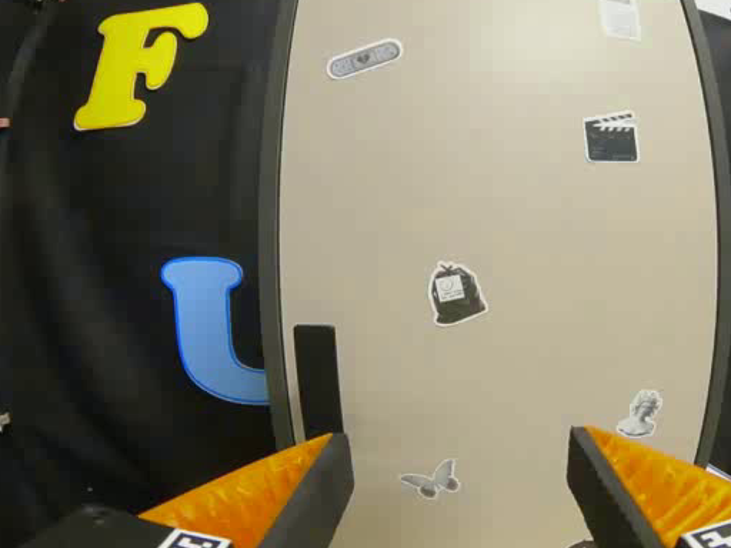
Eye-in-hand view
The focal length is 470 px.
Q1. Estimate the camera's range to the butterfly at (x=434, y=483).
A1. Roughly 0.334 m.

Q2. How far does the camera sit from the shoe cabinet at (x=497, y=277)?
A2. Roughly 0.315 m.

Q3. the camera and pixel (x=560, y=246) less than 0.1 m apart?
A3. No.

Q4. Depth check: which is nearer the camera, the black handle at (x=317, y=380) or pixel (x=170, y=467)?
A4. The black handle at (x=317, y=380).

